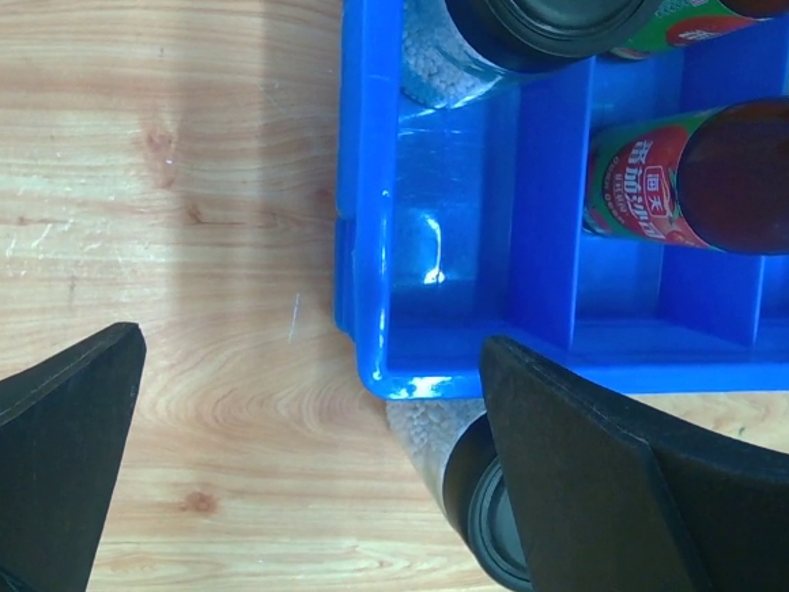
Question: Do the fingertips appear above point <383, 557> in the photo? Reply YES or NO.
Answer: YES

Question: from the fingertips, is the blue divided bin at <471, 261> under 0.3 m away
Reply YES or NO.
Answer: YES

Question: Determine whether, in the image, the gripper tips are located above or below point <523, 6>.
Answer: below

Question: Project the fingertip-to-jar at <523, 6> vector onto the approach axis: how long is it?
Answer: 0.081 m

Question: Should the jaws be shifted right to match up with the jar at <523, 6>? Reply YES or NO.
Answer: YES

